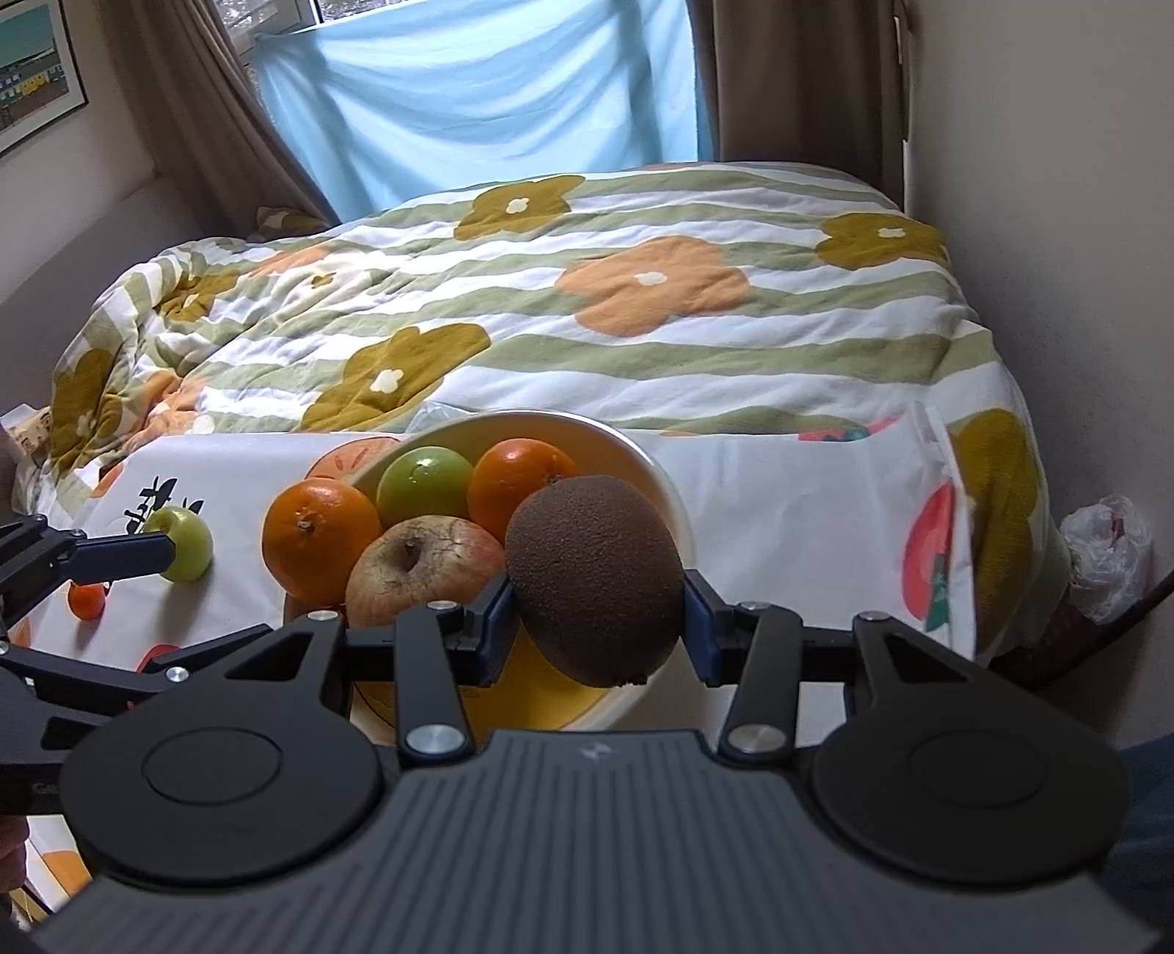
(1) If they were exactly equal in size, which would fill less of the frame: the green fruit seen at <425, 481> or the brown kiwi?
Solution: the green fruit
(2) Would the brown kiwi need a longer hook than the green fruit seen at <425, 481> to pull it in to the camera?
Solution: no
